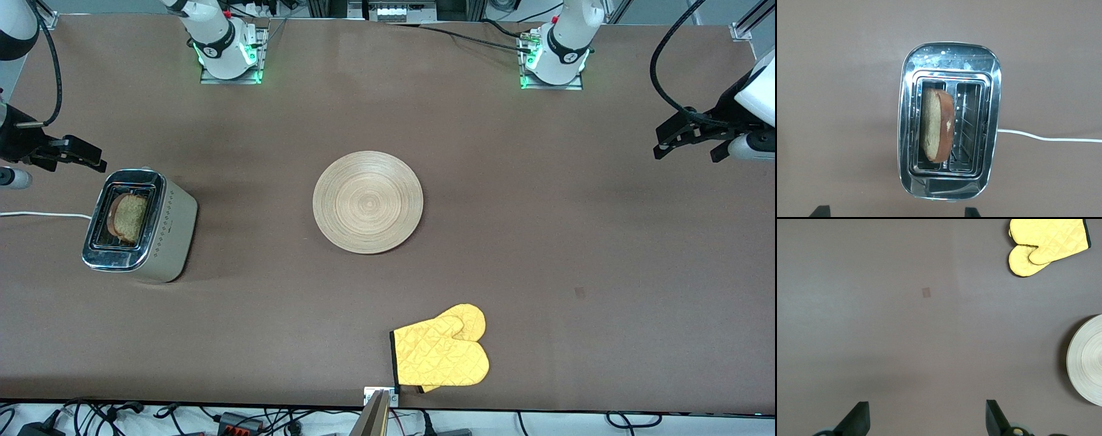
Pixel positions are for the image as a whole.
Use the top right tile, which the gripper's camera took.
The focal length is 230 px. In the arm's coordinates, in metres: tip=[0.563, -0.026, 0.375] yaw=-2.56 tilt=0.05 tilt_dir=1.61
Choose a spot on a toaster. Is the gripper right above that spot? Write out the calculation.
Toaster: pixel (949, 64)
Where the gripper would land: (910, 147)
Gap right in the image ≈ 0.059 m
Gap up in the image ≈ 0.124 m
Image right, in the arm's axes = (cos(yaw), sin(yaw)) = (cos(-2.56), sin(-2.56)) = (-0.836, -0.549)
Image up, in the arm's axes = (-sin(yaw), cos(yaw)) = (0.549, -0.836)
Move = gap right · image right + gap up · image up = 0.059 · (-0.836, -0.549) + 0.124 · (0.549, -0.836) = (0.019, -0.136) m
New position = tip + move = (0.563, -0.026) + (0.019, -0.136) = (0.582, -0.162) m
Length of the move = √(0.019² + (-0.136)²) = 0.137 m
Lined up (within 0.02 m)? 0.137 ≥ 0.02, so no
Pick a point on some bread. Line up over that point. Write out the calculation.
Bread: pixel (936, 131)
Where the gripper would land: (910, 147)
Gap right in the image ≈ 0.039 m
Gap up in the image ≈ 0.030 m
Image right, in the arm's axes = (cos(yaw), sin(yaw)) = (cos(-2.56), sin(-2.56)) = (-0.836, -0.549)
Image up, in the arm's axes = (-sin(yaw), cos(yaw)) = (0.549, -0.836)
Move = gap right · image right + gap up · image up = 0.039 · (-0.836, -0.549) + 0.030 · (0.549, -0.836) = (-0.016, -0.046) m
New position = tip + move = (0.563, -0.026) + (-0.016, -0.046) = (0.547, -0.072) m
Length of the move = √((-0.016)² + (-0.046)²) = 0.049 m
Lined up before moving (within 0.02 m)? 0.049 ≥ 0.02, so no
